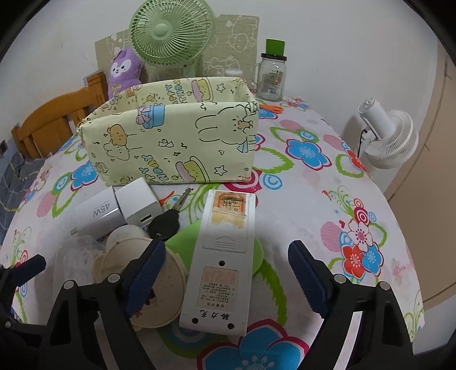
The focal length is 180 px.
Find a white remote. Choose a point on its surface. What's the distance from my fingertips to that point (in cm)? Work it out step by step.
Where the fingertips would meet: pixel (228, 243), depth ≈ 12.9 cm
White remote: pixel (222, 262), depth ≈ 11.7 cm
Ahead = object depth - fingertip depth = 11.7 - 12.9 = -1.2 cm
Right of the fingertips ≈ -0.4 cm
Down from the fingertips ≈ 1.1 cm
Distance = √(ahead² + right² + down²) = √((-1.2)² + (-0.4)² + 1.1²) = 1.7 cm
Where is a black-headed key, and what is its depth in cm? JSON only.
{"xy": [165, 224], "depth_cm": 16.6}
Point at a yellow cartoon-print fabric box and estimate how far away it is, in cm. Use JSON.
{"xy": [171, 142], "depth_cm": 15.7}
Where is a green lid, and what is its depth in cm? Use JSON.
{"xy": [275, 47], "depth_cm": 32.3}
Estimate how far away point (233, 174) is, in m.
0.191
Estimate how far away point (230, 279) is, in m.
0.109
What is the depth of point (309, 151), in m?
0.265
